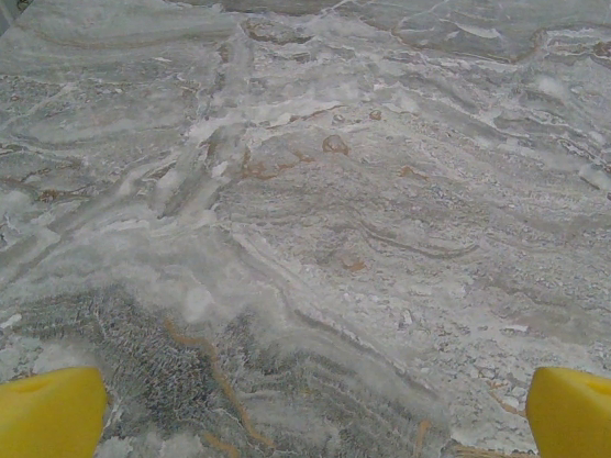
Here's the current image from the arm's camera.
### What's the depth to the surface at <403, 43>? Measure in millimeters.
Roughly 289 mm from the viewpoint.

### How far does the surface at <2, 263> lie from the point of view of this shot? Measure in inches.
Its depth is about 7.4 in.

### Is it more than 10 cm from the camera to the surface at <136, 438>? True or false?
true

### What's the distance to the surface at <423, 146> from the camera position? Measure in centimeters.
I'd estimate 22.7 cm.

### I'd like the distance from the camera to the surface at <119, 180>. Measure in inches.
8.5 in or so.

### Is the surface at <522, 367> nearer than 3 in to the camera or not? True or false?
false

